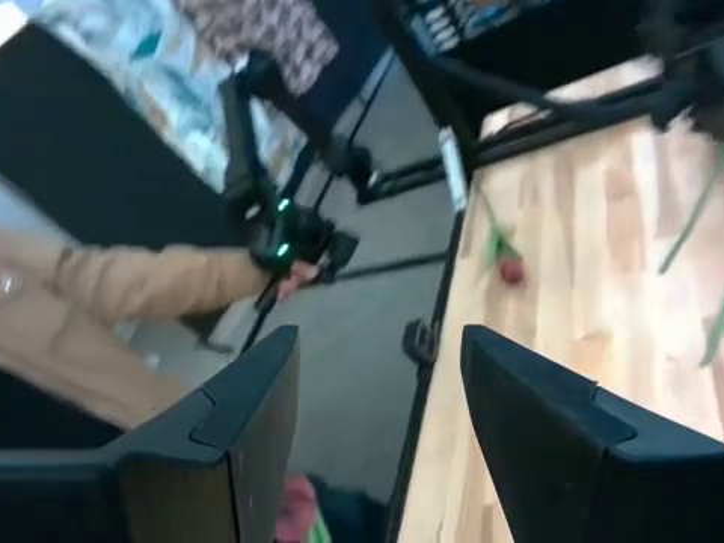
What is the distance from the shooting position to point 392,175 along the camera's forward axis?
1.106 m

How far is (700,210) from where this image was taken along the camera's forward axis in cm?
62.6

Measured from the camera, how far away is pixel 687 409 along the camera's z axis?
485mm

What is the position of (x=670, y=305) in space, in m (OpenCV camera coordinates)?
(0.351, 0.038, 0.565)

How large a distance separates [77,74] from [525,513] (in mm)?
2794

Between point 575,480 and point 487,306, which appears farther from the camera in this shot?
point 487,306

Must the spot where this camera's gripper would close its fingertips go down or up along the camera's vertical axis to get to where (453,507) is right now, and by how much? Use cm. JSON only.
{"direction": "down", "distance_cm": 24.5}

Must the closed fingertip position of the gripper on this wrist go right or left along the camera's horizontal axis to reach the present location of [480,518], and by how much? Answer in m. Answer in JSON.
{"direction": "right", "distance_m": 0.119}

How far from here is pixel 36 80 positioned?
7.091 feet

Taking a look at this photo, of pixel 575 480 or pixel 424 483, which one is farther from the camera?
pixel 424 483

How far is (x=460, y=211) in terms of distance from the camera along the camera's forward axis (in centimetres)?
90.5

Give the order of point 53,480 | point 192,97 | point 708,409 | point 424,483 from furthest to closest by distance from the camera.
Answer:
point 192,97 → point 424,483 → point 708,409 → point 53,480

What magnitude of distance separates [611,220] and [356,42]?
3623 millimetres

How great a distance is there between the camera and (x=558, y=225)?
745mm

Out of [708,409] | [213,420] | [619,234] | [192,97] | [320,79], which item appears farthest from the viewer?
[320,79]

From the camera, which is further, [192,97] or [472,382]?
[192,97]

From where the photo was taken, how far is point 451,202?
0.939 meters

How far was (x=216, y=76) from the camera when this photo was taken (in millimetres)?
2952

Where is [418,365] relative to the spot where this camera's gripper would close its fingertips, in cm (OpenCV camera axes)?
(7.3, 11.6, 59.3)

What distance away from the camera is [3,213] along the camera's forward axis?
85.78 inches

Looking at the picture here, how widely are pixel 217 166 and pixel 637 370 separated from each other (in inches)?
105.57

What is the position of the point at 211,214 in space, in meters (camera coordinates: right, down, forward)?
(-0.864, -0.326, 2.790)

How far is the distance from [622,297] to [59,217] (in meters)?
2.339

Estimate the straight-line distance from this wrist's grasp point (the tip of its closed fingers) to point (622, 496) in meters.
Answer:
0.057

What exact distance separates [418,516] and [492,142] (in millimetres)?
692

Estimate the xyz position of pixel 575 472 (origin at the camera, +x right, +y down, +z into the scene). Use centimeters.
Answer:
(2.9, 2.7, 6.8)

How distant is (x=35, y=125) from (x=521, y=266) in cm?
232.1
